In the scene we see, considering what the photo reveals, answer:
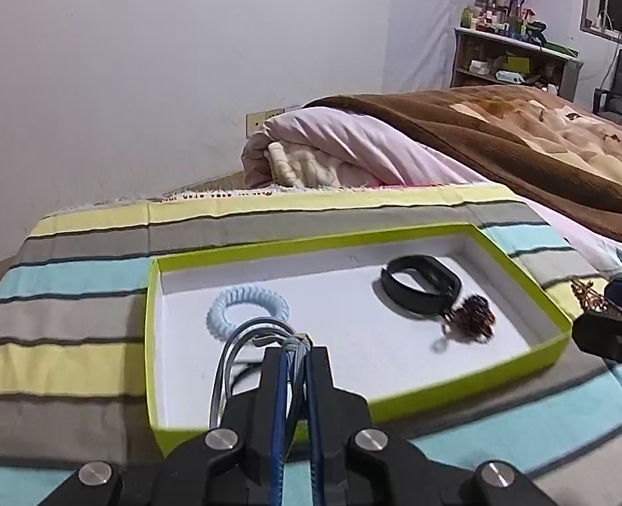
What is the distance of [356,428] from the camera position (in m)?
0.085

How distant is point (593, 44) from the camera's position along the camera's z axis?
6.066 feet

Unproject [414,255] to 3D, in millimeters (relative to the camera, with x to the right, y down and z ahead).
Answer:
(92, 2, 357)

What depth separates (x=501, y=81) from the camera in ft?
6.760

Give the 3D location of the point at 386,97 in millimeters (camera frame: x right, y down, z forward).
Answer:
(150, -303, 750)

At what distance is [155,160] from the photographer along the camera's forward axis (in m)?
1.258

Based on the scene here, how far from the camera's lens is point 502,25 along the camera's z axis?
2.072 metres

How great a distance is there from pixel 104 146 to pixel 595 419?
1.298m

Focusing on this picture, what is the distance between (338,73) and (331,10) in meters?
0.285

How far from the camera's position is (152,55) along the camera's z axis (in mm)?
1076

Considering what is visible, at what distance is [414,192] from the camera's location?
473mm

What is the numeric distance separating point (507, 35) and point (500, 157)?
1991 millimetres

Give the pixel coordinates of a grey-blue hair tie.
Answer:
[236, 348]

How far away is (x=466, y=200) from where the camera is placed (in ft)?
1.523

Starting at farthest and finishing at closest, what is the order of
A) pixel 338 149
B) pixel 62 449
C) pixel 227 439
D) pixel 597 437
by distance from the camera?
1. pixel 338 149
2. pixel 597 437
3. pixel 62 449
4. pixel 227 439

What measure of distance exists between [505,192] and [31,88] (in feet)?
3.784

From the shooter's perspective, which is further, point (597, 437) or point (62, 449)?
point (597, 437)

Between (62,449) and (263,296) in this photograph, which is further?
(263,296)
